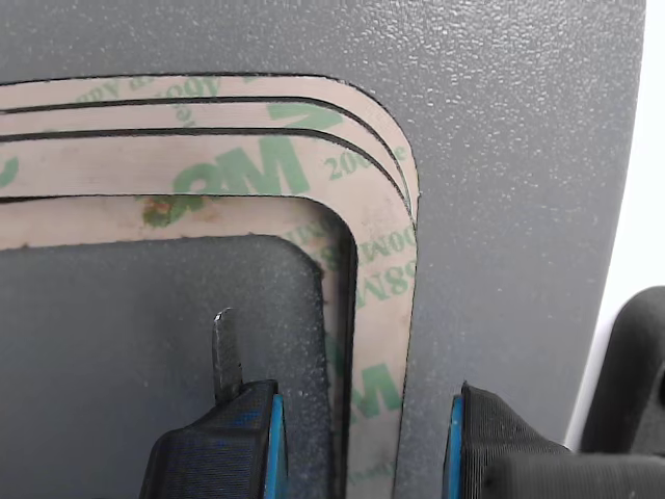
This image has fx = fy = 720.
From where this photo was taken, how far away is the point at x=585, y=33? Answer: approximately 13.7 centimeters
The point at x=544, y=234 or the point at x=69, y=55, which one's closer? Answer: the point at x=69, y=55
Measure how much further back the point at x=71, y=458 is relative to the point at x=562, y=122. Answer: approximately 3.1 centimeters
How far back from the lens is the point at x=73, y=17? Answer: approximately 13.0 centimeters
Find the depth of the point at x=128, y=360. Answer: approximately 16.4 centimeters
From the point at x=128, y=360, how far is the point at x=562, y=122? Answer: approximately 11.4 centimeters
